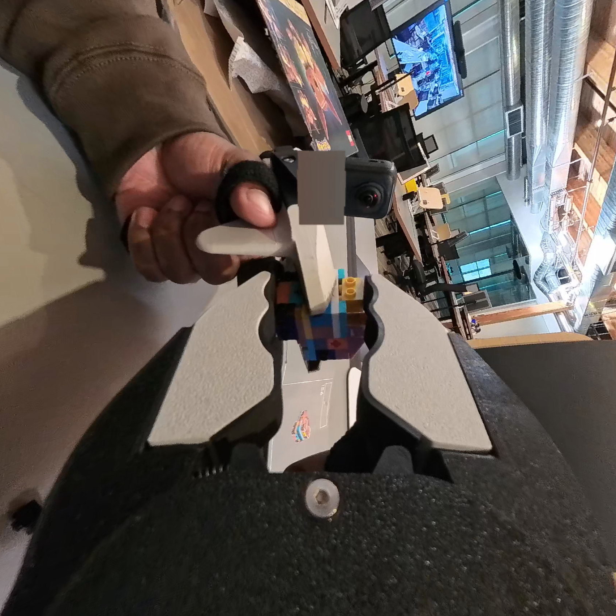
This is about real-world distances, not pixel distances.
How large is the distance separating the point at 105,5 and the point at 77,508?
25.3cm

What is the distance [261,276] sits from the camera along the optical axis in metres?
0.121

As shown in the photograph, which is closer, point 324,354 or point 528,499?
point 528,499

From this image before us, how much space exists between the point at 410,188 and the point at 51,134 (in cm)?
341.9

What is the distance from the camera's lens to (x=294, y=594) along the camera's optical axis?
0.139 ft

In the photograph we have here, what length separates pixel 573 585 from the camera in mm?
44

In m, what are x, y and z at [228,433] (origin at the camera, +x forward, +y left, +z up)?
(0.066, 0.017, -0.027)

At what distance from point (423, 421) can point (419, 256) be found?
283.4 cm

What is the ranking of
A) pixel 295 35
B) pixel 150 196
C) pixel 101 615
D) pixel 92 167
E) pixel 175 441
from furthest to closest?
pixel 295 35, pixel 92 167, pixel 150 196, pixel 175 441, pixel 101 615

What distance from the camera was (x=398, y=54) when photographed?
423.9 centimetres

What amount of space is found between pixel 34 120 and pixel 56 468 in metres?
0.210

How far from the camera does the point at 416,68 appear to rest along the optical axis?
4282mm

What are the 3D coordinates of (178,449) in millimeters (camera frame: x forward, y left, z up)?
(63, 26, -29)

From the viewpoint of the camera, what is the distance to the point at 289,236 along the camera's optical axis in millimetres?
131

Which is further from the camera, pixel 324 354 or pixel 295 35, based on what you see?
pixel 295 35

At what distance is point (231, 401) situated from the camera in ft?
0.237

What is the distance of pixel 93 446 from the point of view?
64 millimetres

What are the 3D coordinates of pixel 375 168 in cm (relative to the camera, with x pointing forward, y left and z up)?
(21.7, -5.3, 10.8)

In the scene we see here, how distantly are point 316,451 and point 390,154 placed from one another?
7.479 ft

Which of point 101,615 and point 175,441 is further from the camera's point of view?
point 175,441

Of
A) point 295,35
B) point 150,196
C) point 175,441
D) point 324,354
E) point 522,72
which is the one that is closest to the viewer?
point 175,441

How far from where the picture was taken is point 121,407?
0.071 meters
